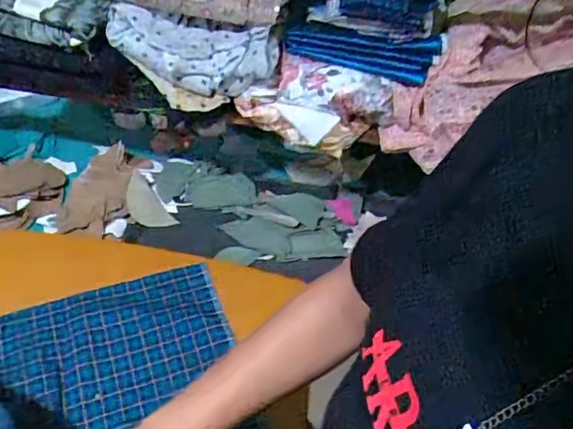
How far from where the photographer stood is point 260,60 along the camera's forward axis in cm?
63.6

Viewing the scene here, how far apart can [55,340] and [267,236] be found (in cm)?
36.4

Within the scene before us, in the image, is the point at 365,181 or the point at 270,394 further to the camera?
the point at 365,181

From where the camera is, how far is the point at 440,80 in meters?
0.647

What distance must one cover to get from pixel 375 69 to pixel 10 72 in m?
0.474

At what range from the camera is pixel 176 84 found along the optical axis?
67.2cm

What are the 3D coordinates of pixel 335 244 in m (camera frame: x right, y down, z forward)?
(0.084, 0.051, 0.910)

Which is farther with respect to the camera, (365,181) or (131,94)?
(365,181)

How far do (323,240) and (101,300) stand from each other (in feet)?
1.240

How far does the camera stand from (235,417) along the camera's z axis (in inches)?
17.02

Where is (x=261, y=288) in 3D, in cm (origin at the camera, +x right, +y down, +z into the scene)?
(-3.6, 10.9, 77.4)

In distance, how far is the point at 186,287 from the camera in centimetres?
71.9

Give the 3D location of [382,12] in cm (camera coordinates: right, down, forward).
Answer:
(11.1, -23.3, 61.1)

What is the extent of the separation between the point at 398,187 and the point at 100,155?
1.820 feet

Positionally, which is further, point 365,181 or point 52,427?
point 365,181

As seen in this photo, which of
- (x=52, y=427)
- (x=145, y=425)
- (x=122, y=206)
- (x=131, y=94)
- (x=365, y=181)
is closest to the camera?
(x=145, y=425)

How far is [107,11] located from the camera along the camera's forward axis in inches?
25.65

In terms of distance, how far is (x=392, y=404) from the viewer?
0.260m

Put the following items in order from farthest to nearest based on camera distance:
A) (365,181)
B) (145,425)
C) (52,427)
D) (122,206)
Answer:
(365,181), (122,206), (52,427), (145,425)

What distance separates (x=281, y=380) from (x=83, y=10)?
50.1cm

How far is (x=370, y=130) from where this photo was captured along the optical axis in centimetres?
73.3

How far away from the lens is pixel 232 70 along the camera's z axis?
0.638 meters

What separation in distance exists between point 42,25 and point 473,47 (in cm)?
52.4
